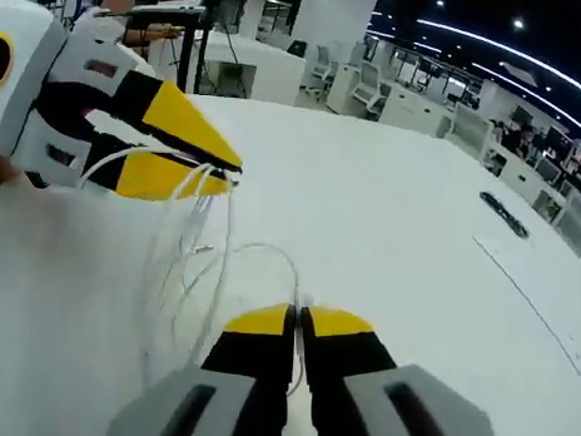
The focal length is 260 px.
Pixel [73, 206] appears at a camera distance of 19.3 cm.
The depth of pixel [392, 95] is 267.1 cm.
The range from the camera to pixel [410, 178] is 45.7 cm.
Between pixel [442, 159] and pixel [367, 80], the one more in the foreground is pixel [442, 159].
